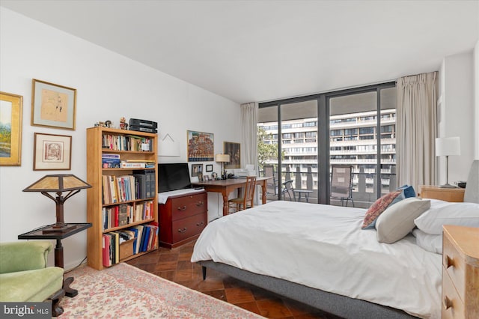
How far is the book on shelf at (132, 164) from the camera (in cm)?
291.2
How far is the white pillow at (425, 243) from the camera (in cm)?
140.4
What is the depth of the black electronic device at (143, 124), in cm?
303.9
